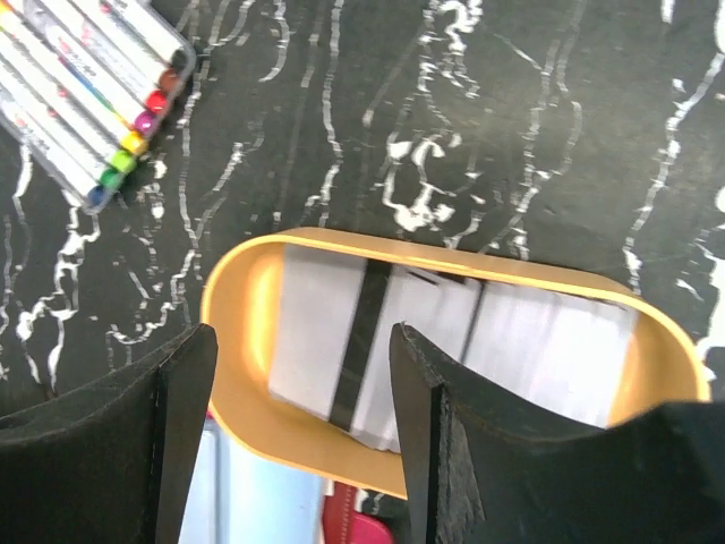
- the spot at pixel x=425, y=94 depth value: 211 millimetres
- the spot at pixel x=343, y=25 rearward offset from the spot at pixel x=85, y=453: 149 millimetres
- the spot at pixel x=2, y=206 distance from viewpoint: 279 millimetres
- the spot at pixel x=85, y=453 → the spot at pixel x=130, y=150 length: 208 millimetres
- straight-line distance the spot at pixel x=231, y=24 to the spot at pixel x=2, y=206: 182 millimetres
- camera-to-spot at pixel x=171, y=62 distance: 222 millimetres
